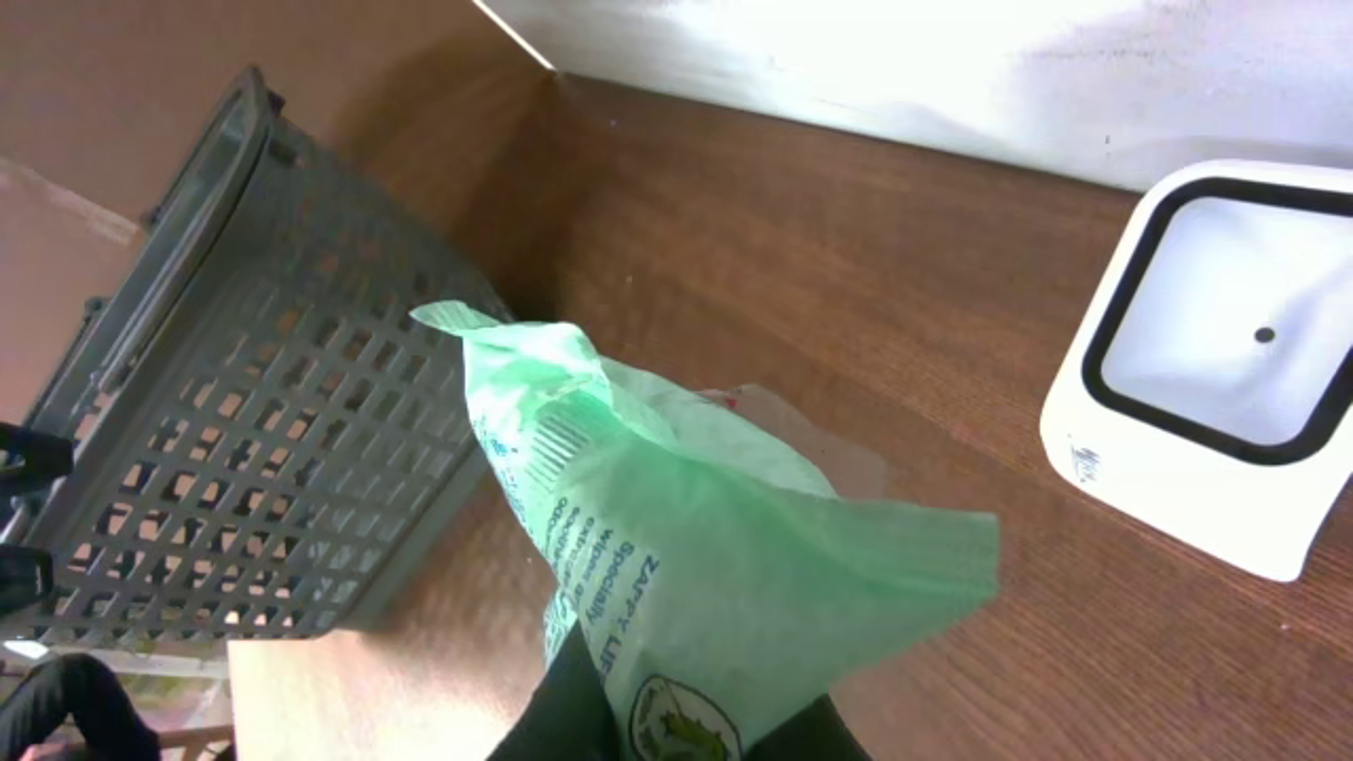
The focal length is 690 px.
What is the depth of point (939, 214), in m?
0.411
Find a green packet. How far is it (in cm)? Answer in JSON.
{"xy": [749, 582], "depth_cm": 7.4}
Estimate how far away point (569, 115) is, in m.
0.795
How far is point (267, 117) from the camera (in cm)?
42.9
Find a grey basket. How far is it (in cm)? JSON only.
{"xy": [256, 400], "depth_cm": 45.5}
